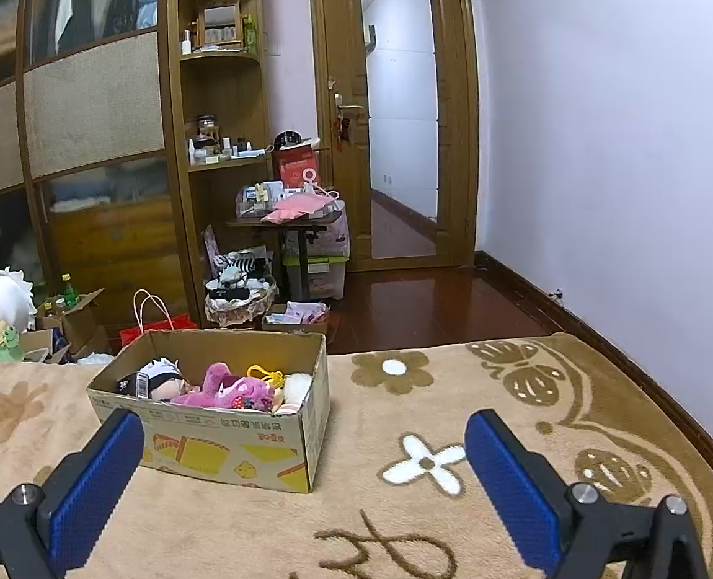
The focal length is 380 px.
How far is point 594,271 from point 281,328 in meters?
1.265

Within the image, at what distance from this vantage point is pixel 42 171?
1110 millimetres

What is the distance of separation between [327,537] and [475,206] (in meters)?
2.164

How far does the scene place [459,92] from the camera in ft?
6.296

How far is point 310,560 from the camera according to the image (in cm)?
27.1

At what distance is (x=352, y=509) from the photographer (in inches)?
12.88

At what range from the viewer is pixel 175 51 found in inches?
42.33

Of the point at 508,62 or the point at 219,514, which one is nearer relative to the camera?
the point at 219,514

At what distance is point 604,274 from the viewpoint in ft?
4.200

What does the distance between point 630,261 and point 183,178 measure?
166.1 cm

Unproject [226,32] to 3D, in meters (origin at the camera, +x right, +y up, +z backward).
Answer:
(-0.496, 1.079, -1.260)

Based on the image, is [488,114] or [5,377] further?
[488,114]

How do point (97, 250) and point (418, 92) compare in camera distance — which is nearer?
point (97, 250)

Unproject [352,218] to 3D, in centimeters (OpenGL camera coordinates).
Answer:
(-1.8, 38.7, -207.2)

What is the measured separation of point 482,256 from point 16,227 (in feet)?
8.429

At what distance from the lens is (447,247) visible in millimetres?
2270

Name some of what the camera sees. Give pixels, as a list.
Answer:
- white fluffy toy (297,386)

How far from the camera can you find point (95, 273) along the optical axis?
1.395 meters
